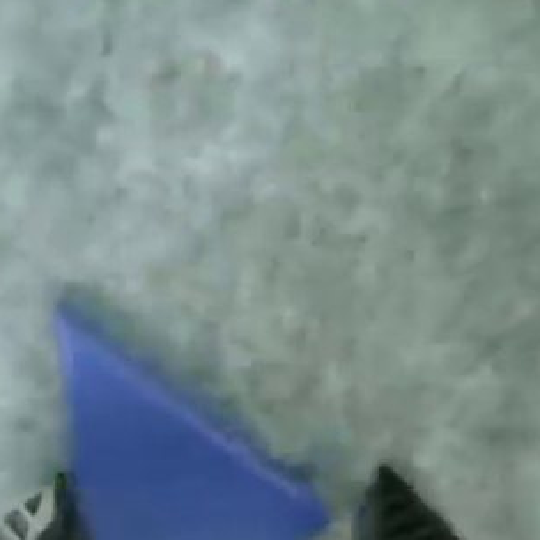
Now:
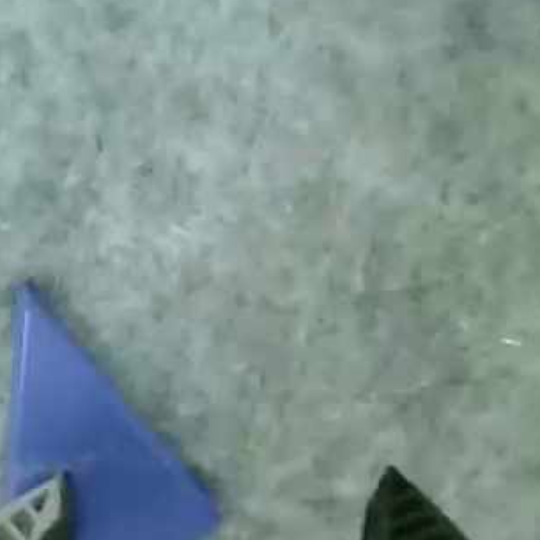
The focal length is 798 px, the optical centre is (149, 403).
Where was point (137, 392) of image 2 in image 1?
[171, 351]
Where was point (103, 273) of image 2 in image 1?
[124, 216]
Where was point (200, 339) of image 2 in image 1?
[244, 287]
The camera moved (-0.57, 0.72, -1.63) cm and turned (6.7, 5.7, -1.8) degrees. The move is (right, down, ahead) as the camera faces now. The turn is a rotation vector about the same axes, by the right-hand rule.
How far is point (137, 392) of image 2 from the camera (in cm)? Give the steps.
Same point in image 1: (171, 351)
Lens distortion: small
With the camera's turn undone = (171, 351) rotated by (-6.7, -5.7, 1.8) degrees = (92, 444)
Parallax in y = 444 - 392 = 52 px
Pixels from centre = 444 - 403 = 41 px
Depth = (focal length × move down - pixels from centre × move ahead) / parallax = (798 × 0.72 - 41 × (-1.63)) / 52 = (574.56 - (-66.83)) / 52 = 641.39 / 52 = 12.3 cm
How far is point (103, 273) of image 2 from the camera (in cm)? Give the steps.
Same point in image 1: (124, 216)
Lens distortion: small
With the camera's turn undone = (124, 216) rotated by (-6.7, -5.7, 1.8) degrees = (50, 309)
Parallax in x = 50 - 103 = -53 px
Pixels from centre = 50 - 149 = -99 px
Depth = (focal length × move right - pixels from centre × move ahead) / parallax = (798 × (-0.57) - (-99) × (-1.63)) / (-53) = (-454.86 - 161.37) / (-53) = -616.23 / (-53) = 11.6 cm
